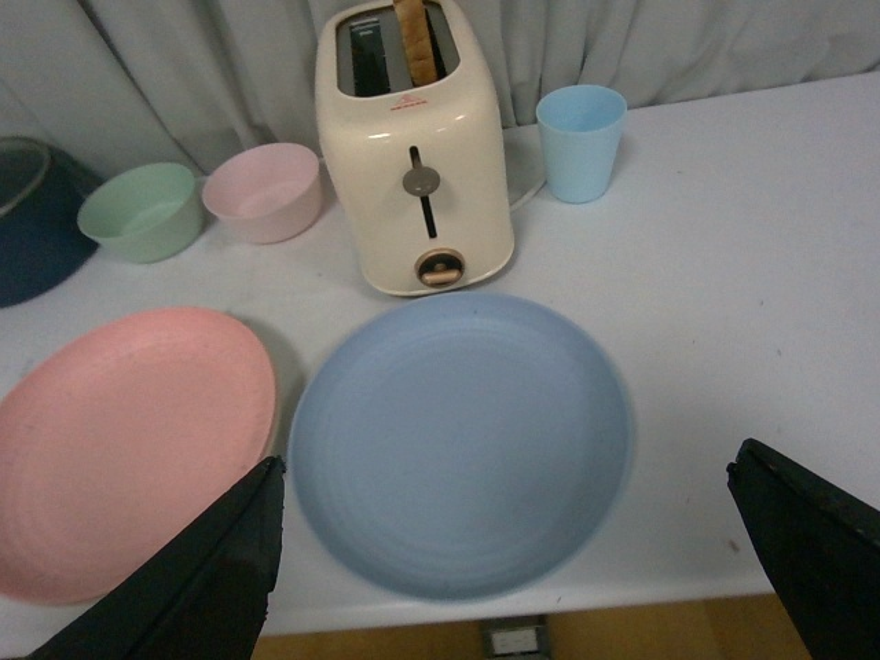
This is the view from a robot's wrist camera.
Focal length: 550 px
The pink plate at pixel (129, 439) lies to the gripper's left.
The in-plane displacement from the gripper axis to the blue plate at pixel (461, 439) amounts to 0.6 cm right and 18.0 cm down.
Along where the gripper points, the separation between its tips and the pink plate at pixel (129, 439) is 24.4 cm.
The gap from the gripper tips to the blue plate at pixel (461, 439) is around 28.1 cm.
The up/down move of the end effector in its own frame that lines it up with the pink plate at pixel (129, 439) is 20.7 cm down.
